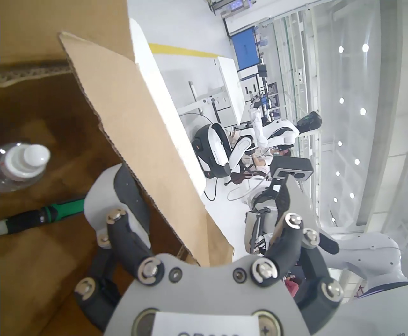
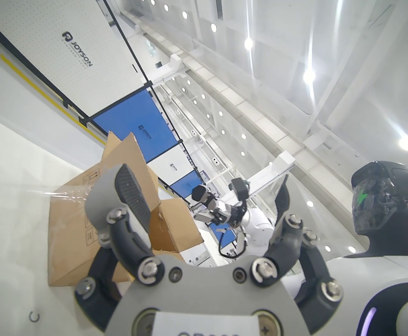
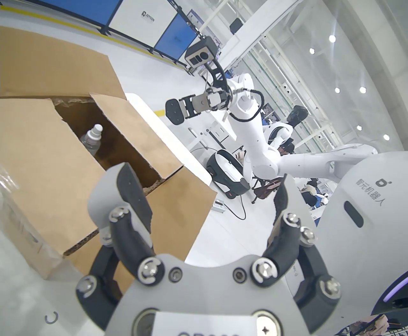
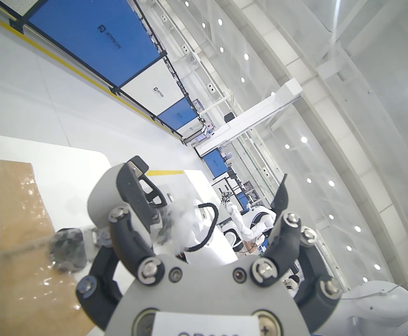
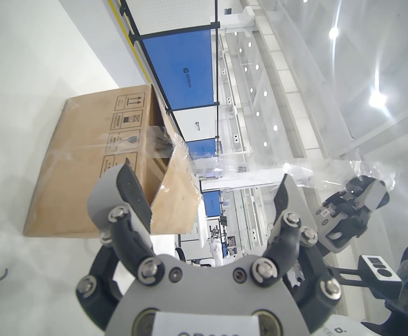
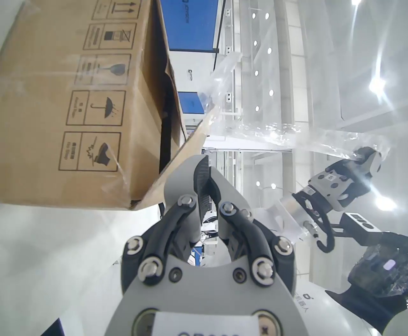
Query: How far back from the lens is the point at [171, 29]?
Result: 2.26 m
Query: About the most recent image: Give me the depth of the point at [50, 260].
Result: 0.20 m
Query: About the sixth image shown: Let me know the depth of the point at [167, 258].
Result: 0.06 m
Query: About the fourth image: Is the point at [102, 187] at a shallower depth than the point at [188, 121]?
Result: Yes
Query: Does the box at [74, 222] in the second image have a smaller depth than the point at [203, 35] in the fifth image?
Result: Yes
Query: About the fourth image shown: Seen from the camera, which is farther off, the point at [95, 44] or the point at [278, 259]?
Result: The point at [95, 44]
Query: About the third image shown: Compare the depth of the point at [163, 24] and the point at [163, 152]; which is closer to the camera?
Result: The point at [163, 152]
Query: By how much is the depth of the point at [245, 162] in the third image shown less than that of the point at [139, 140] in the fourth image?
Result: 0.55 m
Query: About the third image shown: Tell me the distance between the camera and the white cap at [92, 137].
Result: 0.30 m
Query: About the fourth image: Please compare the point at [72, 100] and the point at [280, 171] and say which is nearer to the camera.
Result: The point at [72, 100]
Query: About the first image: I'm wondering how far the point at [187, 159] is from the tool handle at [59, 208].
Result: 0.39 m
